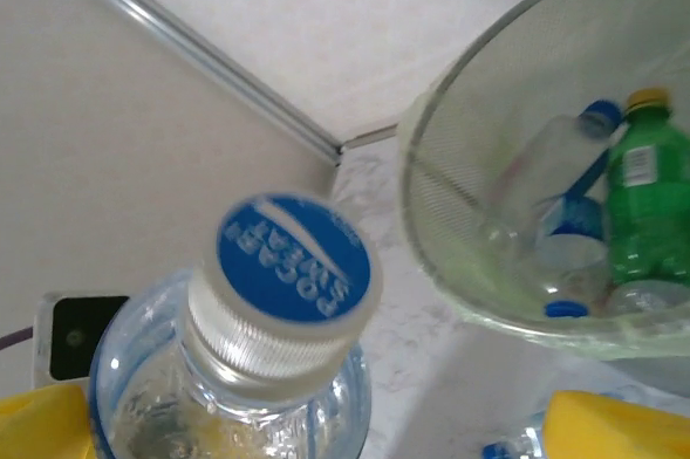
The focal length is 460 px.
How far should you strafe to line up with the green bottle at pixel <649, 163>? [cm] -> Right 24.2 centimeters
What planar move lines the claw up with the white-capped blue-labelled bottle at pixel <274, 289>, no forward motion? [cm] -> Left 0.6 centimeters; up 3.5 centimeters
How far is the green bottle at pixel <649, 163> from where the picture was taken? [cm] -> Around 33.4 centimeters
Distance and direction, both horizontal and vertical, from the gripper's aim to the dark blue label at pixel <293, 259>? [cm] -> Left 0.4 centimeters; up 3.8 centimeters
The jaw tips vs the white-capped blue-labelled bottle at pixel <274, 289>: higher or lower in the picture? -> Lower
